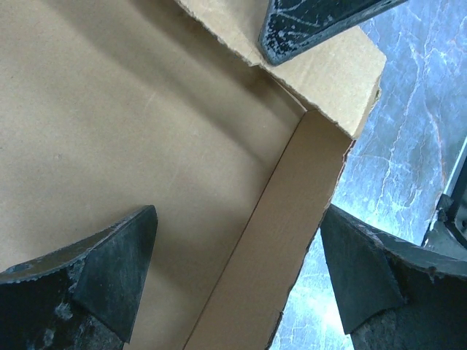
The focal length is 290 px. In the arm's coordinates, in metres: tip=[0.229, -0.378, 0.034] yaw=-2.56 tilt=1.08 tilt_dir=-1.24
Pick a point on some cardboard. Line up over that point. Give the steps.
Cardboard: at (347, 63)
Where the gripper would land: (218, 211)
Gap right in the picture ~ 0.039 m
Gap up in the picture ~ 0.069 m
Picture right, in the arm's axes = (cos(yaw), sin(yaw)) = (cos(-2.56), sin(-2.56)) = (-0.836, -0.549)
Picture up, in the arm's axes = (-sin(yaw), cos(yaw)) = (0.549, -0.836)
Move = gap right * picture right + gap up * picture up = 0.039 * (-0.836, -0.549) + 0.069 * (0.549, -0.836) = (0.005, -0.079) m
New position = tip + move = (0.229, -0.378) + (0.005, -0.079) = (0.234, -0.457) m
Distance to move = sqrt(0.005**2 + (-0.079)**2) = 0.079 m
Lined up before moving (within 0.02 m)? 0.079 >= 0.02, so no
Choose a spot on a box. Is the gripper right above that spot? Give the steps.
Box: at (130, 111)
Where the gripper would land: (218, 211)
Gap right in the picture ~ -0.052 m
Gap up in the picture ~ 0.053 m
Picture right, in the arm's axes = (cos(yaw), sin(yaw)) = (cos(-2.56), sin(-2.56)) = (-0.836, -0.549)
Picture up, in the arm's axes = (-sin(yaw), cos(yaw)) = (0.549, -0.836)
Move = gap right * picture right + gap up * picture up = -0.052 * (-0.836, -0.549) + 0.053 * (0.549, -0.836) = (0.073, -0.016) m
New position = tip + move = (0.229, -0.378) + (0.073, -0.016) = (0.302, -0.394) m
Distance to move = sqrt(0.073**2 + (-0.016)**2) = 0.075 m
Lined up (within 0.02 m)? 0.075 >= 0.02, so no
